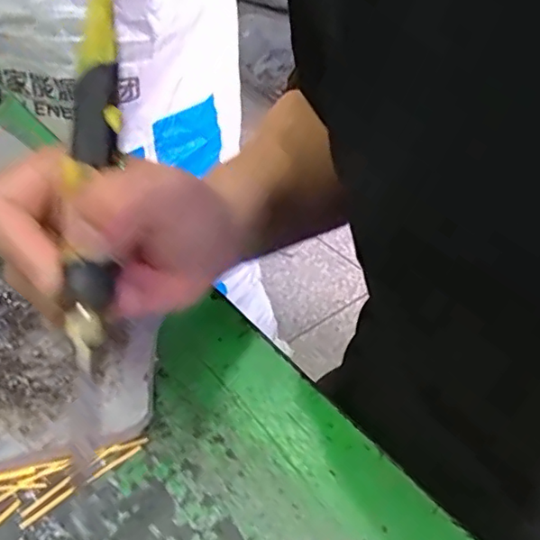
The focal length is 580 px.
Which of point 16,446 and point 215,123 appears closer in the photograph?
point 16,446

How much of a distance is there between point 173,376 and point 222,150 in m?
0.555

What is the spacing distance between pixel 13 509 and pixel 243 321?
133mm

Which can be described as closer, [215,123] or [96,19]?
[96,19]

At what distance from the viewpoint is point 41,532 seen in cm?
22.2

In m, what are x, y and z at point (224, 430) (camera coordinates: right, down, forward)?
(-0.020, 0.070, 0.255)

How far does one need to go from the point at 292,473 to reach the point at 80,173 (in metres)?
0.145

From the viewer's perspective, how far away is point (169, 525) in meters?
0.225

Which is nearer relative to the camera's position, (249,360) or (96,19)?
(96,19)

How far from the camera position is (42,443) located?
239 mm

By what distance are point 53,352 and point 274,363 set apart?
0.104 m

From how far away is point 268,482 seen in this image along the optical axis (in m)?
0.239

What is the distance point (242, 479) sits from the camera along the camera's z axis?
0.240 m

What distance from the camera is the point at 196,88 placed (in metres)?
0.684

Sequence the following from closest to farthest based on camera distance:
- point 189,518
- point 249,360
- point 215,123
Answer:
point 189,518 → point 249,360 → point 215,123

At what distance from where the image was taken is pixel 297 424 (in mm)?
258

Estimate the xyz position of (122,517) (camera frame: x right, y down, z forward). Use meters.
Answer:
(-0.057, 0.096, 0.226)

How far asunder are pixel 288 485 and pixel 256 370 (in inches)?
2.34

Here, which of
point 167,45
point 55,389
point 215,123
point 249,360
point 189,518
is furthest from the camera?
point 215,123

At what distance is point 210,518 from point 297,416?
2.28 inches

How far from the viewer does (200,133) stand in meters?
0.725

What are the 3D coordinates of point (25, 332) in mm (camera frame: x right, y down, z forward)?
(-118, 30, 282)

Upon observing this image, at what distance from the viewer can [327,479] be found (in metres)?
0.240
